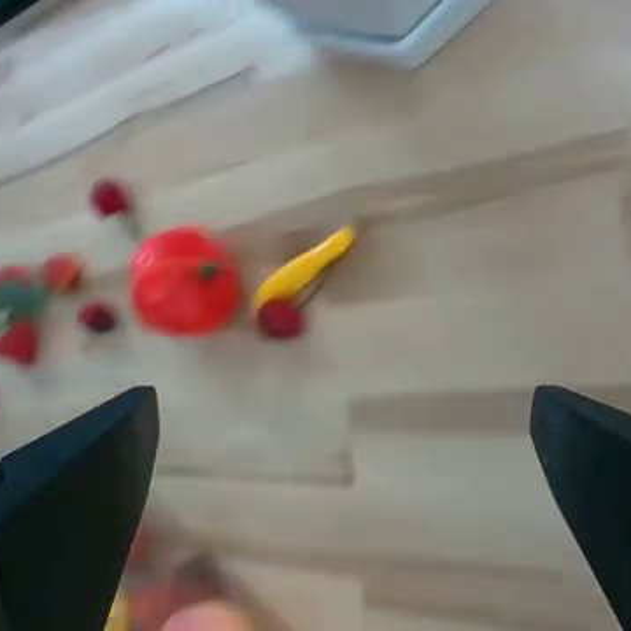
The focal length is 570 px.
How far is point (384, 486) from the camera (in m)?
0.271
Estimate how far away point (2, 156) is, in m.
0.464
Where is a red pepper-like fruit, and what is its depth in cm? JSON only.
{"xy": [188, 288], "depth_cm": 29.0}
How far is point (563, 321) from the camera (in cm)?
23.4
